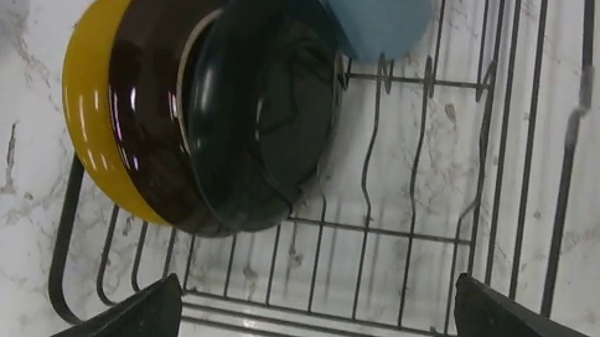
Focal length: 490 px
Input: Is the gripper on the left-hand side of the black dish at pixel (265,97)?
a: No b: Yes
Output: a
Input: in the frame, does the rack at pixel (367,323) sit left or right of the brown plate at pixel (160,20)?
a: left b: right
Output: b
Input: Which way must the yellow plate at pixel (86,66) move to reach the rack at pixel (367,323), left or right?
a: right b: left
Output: a
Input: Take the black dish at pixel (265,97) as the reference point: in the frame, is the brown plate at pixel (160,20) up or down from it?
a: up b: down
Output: a
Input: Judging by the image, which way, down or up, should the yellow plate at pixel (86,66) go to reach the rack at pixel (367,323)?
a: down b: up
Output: a
